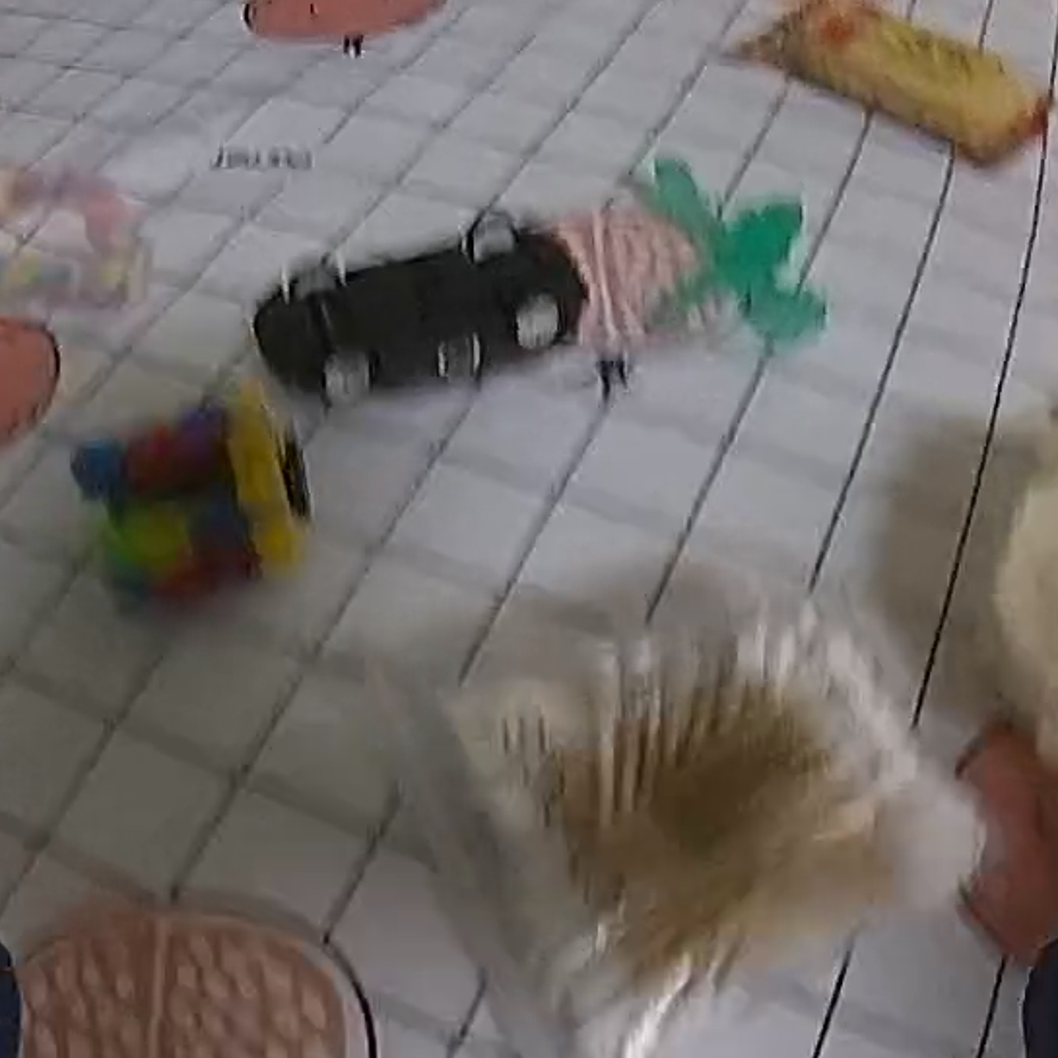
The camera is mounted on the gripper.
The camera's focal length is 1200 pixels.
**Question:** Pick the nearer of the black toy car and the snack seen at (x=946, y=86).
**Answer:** black toy car

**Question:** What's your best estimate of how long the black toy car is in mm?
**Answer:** 75

